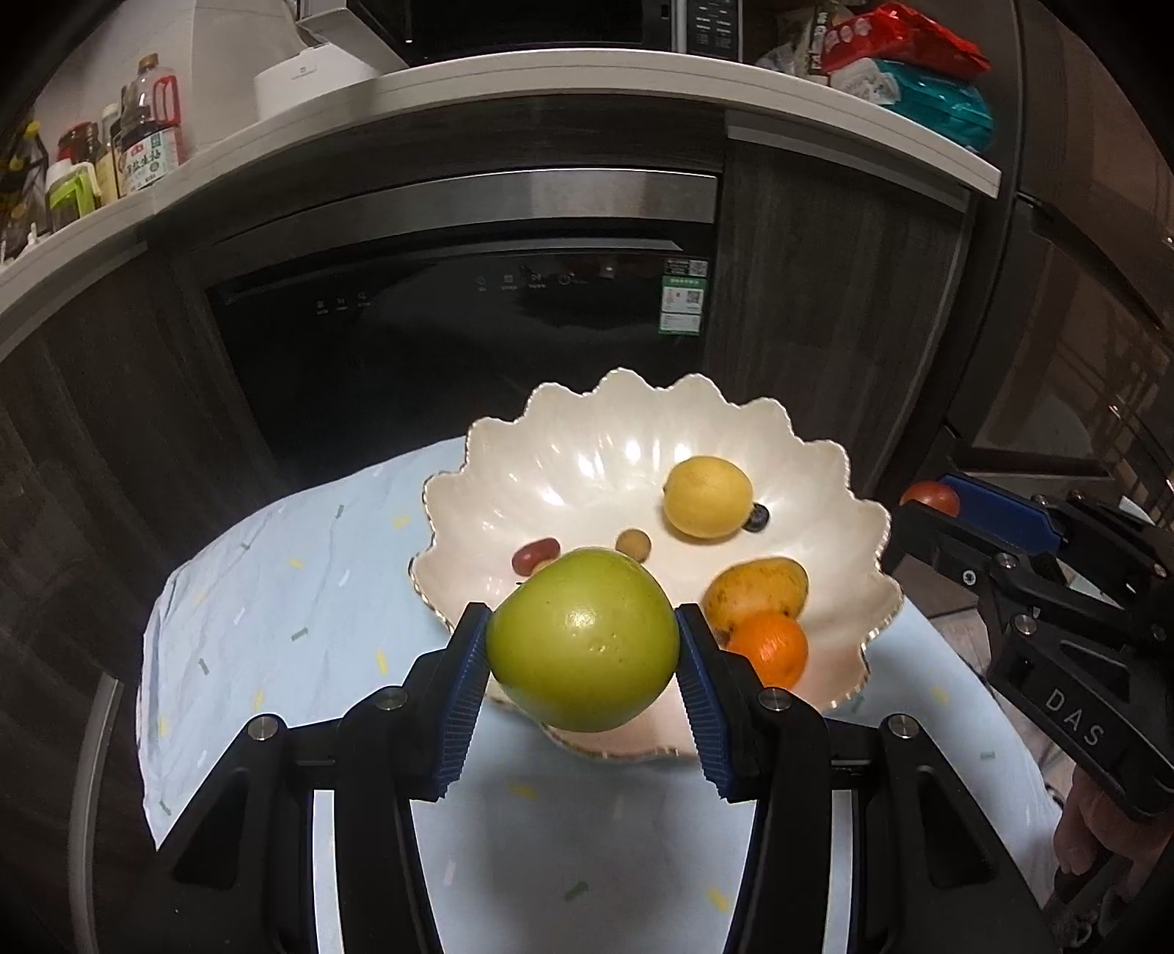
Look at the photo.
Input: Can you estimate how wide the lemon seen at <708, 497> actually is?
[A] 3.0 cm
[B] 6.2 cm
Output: B
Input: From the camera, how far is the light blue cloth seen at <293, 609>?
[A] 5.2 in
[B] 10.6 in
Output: B
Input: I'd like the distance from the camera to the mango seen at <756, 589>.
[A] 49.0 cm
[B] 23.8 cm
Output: B
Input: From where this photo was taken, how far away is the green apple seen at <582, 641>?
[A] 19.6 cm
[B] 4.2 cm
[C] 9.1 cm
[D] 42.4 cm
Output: C
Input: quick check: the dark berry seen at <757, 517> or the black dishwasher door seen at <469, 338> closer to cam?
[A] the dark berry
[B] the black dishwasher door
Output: A
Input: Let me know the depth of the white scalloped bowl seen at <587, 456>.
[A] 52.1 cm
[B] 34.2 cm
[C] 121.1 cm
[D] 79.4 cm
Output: B
